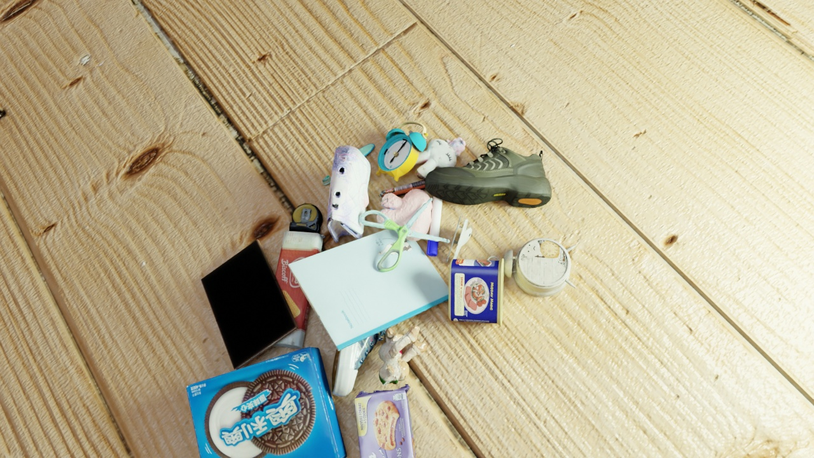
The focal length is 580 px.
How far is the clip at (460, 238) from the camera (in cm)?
109.7
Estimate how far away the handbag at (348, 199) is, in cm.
111.4
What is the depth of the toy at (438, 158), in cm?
116.9
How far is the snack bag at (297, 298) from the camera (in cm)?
111.0
